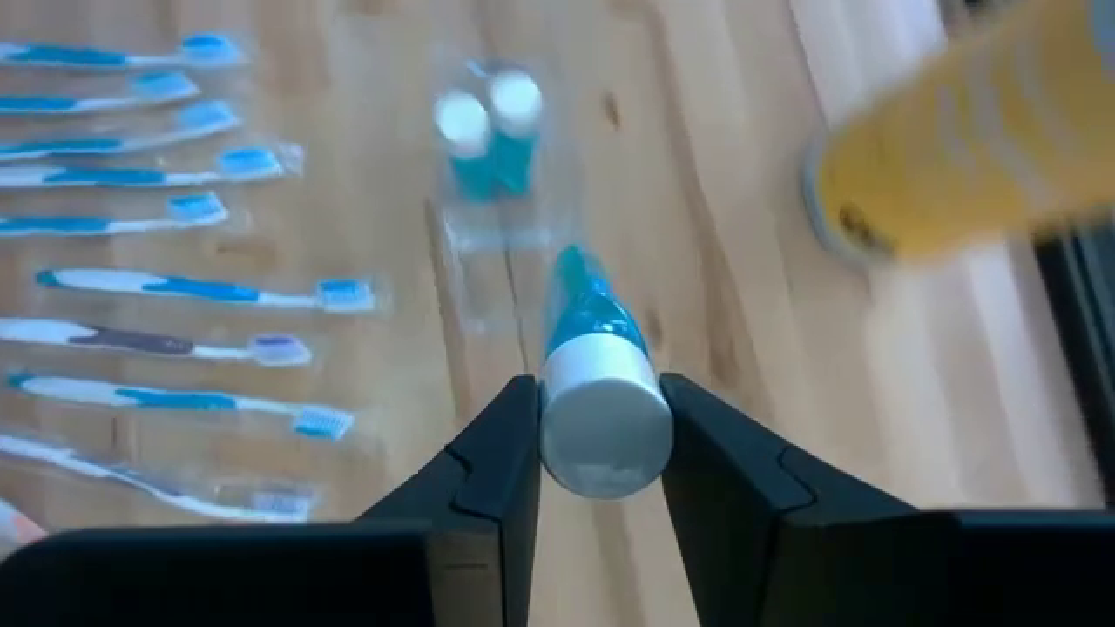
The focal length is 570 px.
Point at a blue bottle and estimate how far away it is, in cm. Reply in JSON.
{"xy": [596, 377], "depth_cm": 9.2}
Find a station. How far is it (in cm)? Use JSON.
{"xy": [486, 244], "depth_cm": 34.9}
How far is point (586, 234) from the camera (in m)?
0.357
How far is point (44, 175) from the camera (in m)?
0.316
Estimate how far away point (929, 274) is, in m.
0.381
